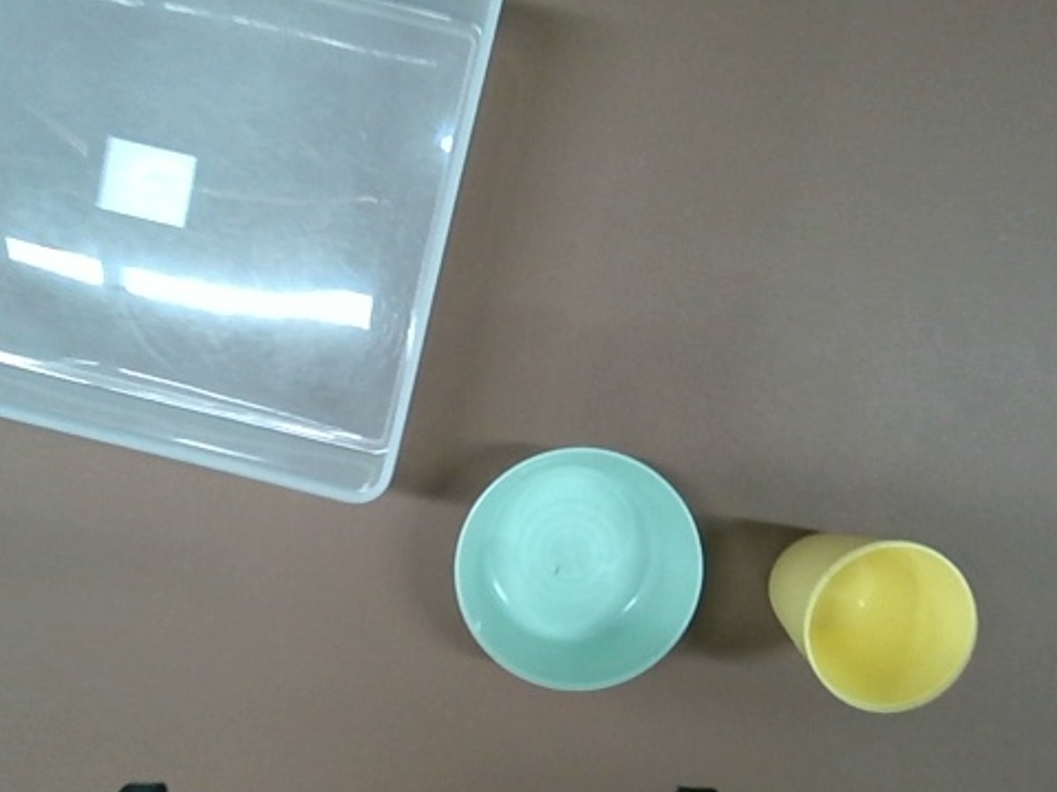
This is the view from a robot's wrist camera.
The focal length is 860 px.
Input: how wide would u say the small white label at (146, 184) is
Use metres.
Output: Roughly 0.046 metres
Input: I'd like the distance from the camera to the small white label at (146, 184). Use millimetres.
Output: Roughly 430 millimetres
